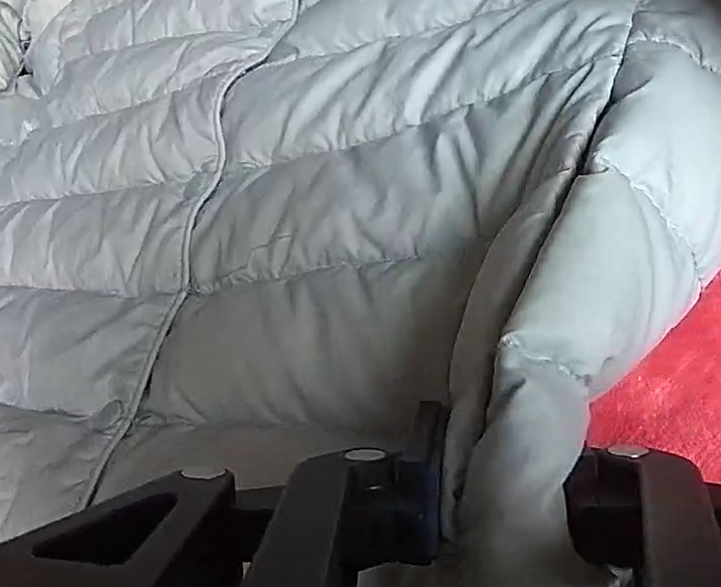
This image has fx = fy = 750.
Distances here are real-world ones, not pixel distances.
[request] How far would I have to move to get from the spot at (x=326, y=107) to the spot at (x=708, y=95) in a straight line?
[reply] 0.116 metres
[request] Not the pixel distance, the real one: how far is the spot at (x=627, y=322) from the spot at (x=298, y=217)?
[reply] 0.101 metres
[request] Which one is closer to the lens, the spot at (x=46, y=439) or the spot at (x=407, y=474), in this image?
[reply] the spot at (x=407, y=474)
[request] Depth of the spot at (x=656, y=168) from the viewer?
[reply] 0.157 metres
[request] Compute the depth of the spot at (x=298, y=217) in camera coordinates.
[reply] 0.211 metres
[request] Give me the range from the camera to the spot at (x=627, y=322).
[reply] 0.147 metres
